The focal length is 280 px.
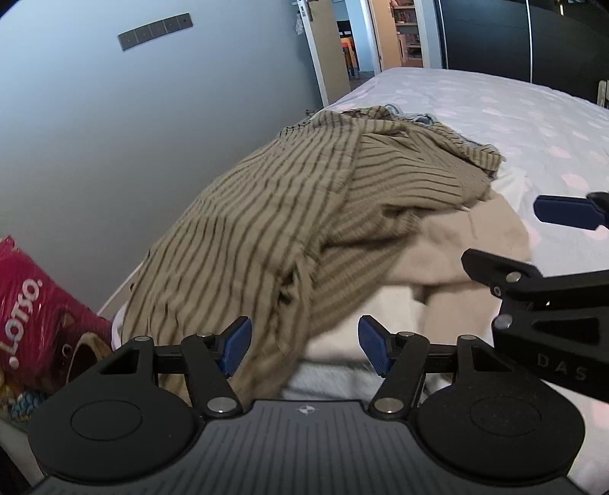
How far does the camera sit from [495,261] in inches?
4.74

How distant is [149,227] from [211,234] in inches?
45.93

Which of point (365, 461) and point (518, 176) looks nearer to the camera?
point (365, 461)

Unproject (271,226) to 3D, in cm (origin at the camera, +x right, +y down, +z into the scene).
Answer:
(-2.6, -2.3, 21.7)

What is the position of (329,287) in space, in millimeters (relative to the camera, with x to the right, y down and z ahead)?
(17, 23, 210)

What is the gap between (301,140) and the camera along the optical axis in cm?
30.8

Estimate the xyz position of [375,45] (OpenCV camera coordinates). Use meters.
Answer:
(0.813, -2.445, 2.571)

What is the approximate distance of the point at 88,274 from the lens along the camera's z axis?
974 mm

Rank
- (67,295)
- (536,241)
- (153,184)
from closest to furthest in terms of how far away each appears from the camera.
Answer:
1. (536,241)
2. (67,295)
3. (153,184)

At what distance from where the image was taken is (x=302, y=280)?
202 mm

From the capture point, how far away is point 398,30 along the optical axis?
2.903m

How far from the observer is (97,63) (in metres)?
0.711

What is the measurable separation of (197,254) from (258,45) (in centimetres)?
164.3

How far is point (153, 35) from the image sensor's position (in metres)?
0.848

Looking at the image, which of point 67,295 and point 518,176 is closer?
point 518,176

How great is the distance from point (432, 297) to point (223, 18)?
1628 mm

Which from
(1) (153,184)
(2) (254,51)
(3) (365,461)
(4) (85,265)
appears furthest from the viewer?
(2) (254,51)

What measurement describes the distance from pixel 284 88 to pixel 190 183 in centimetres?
86.9

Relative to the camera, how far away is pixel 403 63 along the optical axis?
3024mm

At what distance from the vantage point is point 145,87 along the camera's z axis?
0.937 m

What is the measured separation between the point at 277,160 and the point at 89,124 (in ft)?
3.516

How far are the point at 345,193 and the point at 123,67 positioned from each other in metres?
1.233

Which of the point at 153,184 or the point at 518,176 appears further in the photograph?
the point at 153,184
